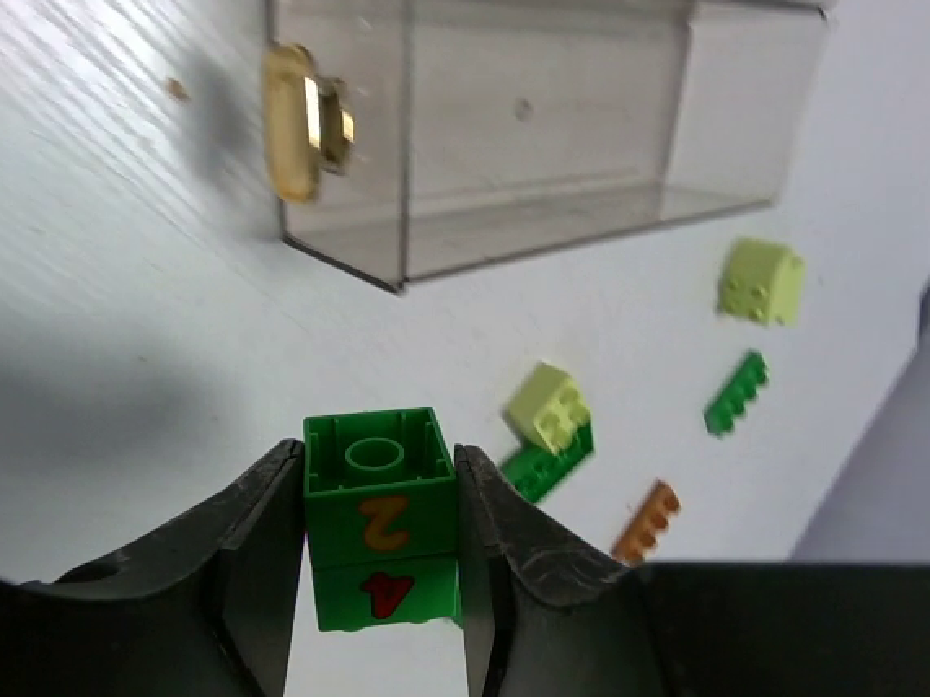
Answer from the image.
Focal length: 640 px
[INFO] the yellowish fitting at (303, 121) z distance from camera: 16 centimeters.
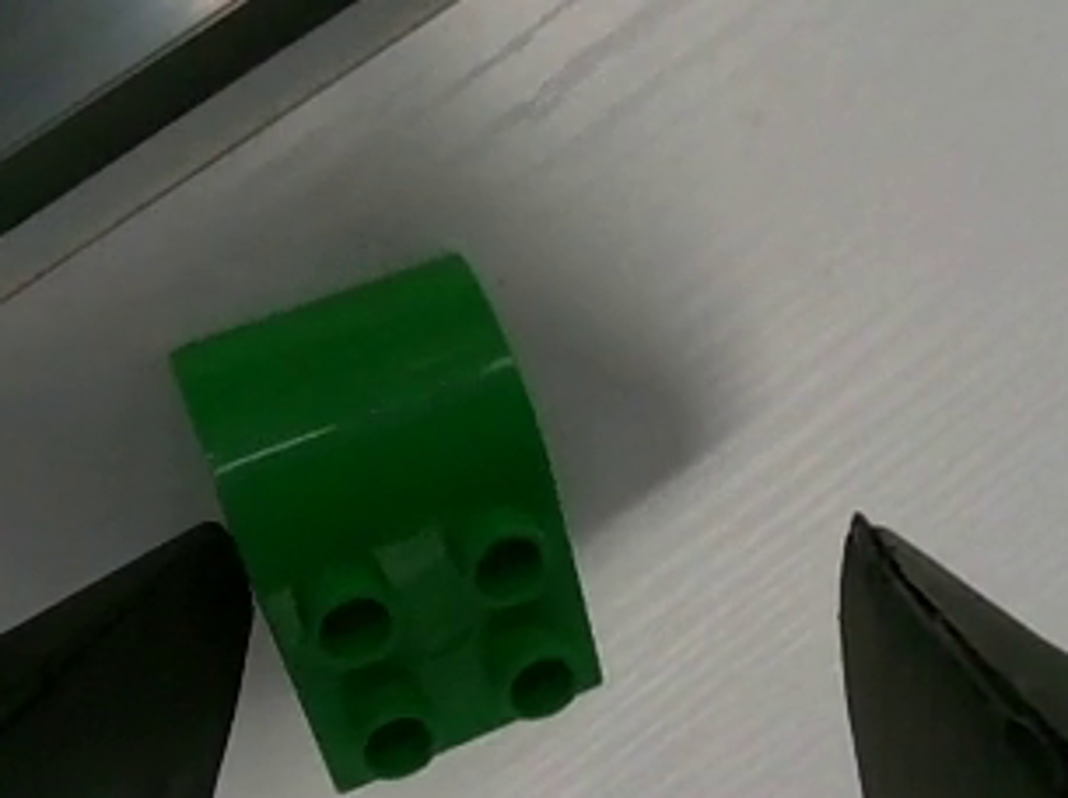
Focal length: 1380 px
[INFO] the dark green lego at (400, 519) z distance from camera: 13 centimeters.
